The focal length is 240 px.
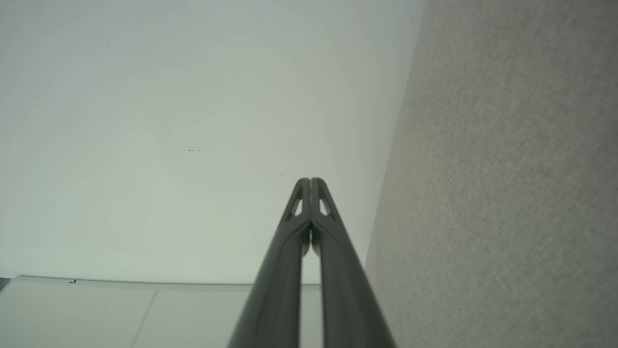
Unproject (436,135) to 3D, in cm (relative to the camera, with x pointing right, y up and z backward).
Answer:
(12.8, 3.6, -23.2)

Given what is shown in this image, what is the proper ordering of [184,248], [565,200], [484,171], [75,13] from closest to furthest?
[565,200] → [484,171] → [75,13] → [184,248]

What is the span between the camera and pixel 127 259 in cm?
73.9

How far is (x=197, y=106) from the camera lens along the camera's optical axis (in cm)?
49.8

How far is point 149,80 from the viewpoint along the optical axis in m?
0.48

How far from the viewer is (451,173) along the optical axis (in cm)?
20.8

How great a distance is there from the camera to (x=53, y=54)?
1.523 feet

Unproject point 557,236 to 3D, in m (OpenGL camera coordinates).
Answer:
(0.134, -0.035, -0.118)

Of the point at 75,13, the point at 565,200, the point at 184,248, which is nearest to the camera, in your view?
the point at 565,200

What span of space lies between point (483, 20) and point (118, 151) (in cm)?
71.3

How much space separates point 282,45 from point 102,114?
1.436 feet

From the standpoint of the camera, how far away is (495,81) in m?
0.16

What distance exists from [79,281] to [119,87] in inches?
29.54

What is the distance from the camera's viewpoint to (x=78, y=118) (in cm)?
52.6

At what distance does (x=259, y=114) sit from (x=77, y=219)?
2.133 ft

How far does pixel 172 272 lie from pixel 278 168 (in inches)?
21.57

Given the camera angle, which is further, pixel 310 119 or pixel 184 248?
pixel 184 248

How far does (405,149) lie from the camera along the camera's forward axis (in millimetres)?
310

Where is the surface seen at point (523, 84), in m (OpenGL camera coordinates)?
(0.132, 0.053, -0.138)

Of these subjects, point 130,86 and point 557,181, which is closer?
point 557,181

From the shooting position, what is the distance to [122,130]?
1.752ft

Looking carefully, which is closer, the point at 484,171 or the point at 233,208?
the point at 484,171
